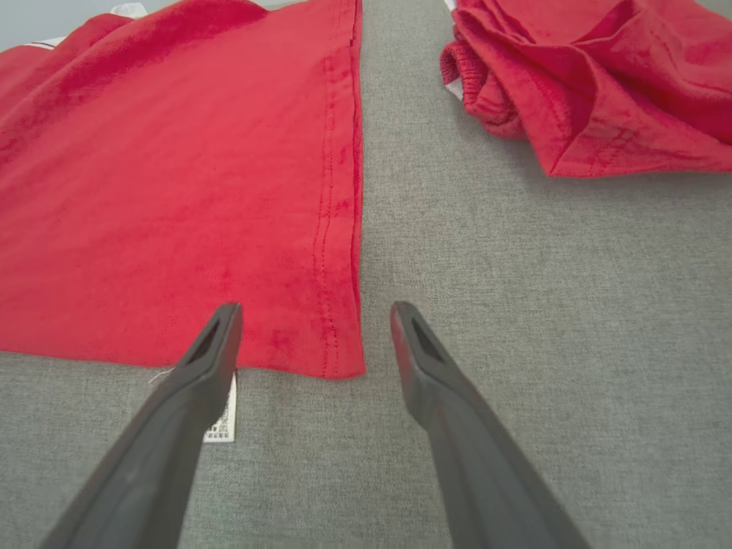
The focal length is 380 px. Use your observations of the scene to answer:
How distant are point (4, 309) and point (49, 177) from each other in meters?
0.09

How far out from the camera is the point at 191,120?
0.750 ft

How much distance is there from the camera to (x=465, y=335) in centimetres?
16.1

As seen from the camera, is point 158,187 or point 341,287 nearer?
point 341,287

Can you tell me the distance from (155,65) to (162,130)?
3.43 inches

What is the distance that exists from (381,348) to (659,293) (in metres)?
0.12

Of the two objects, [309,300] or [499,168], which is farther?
[499,168]

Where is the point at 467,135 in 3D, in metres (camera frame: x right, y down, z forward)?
(0.055, -0.076, 0.208)

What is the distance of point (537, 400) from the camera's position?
15.1cm

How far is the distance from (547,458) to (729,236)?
0.13 metres

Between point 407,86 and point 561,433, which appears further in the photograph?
point 407,86

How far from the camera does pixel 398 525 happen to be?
0.14 m

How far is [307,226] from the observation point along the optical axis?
180 millimetres

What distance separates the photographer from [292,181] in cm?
19.5

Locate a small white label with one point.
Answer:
(222, 424)

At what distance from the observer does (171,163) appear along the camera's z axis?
0.21m

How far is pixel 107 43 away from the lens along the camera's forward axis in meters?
0.25

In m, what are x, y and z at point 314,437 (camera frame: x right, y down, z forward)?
(-0.021, 0.065, 0.148)
